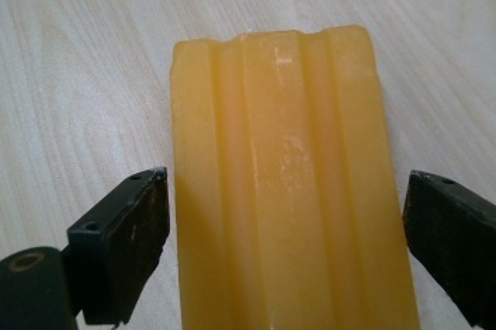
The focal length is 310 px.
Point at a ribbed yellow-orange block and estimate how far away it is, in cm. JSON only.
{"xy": [288, 183], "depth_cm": 9.9}
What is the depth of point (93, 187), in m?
0.130
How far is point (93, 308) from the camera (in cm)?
6.4
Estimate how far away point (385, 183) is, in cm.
10.0
